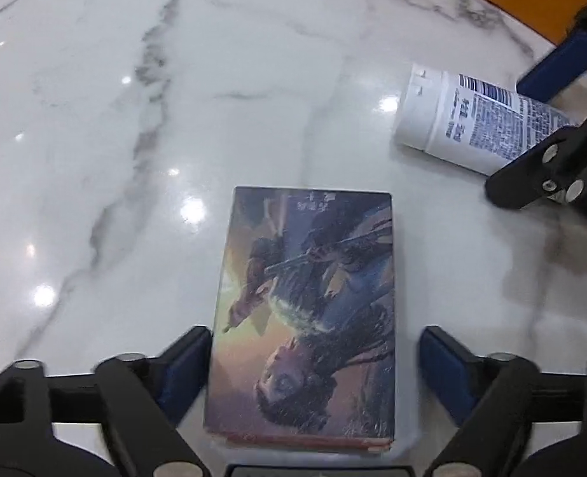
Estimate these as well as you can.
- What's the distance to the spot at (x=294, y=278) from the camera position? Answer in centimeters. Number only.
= 14.5
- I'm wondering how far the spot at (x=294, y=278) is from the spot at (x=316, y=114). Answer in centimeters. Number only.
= 9.9
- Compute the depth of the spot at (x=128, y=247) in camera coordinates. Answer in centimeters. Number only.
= 18.7
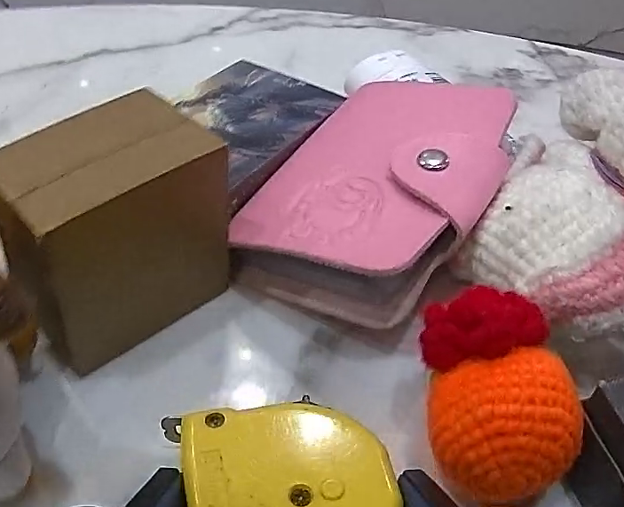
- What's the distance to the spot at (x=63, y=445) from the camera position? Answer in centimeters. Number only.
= 17.1
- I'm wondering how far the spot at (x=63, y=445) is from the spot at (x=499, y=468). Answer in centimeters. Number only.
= 11.7
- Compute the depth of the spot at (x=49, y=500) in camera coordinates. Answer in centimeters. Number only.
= 15.8
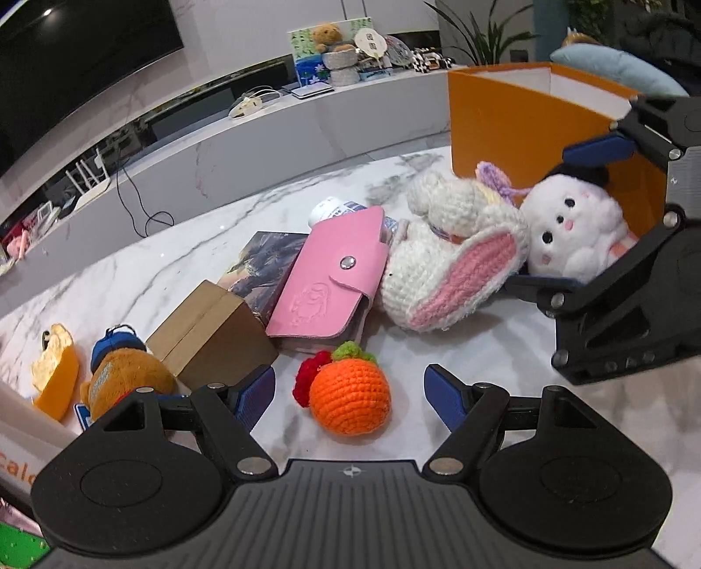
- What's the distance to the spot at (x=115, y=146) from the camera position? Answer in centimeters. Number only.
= 104.4
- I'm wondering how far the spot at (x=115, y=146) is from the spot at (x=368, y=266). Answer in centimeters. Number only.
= 148.8
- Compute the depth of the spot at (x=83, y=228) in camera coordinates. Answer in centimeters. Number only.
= 100.1
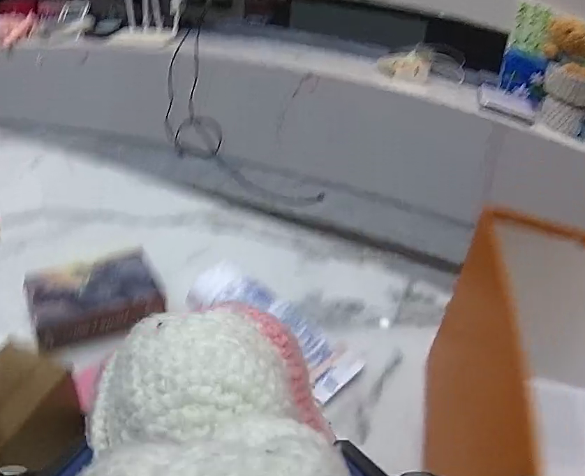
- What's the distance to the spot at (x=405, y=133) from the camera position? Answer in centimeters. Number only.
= 127.0
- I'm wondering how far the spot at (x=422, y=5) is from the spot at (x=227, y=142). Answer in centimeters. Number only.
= 67.6
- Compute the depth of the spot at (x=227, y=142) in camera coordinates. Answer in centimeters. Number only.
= 144.1
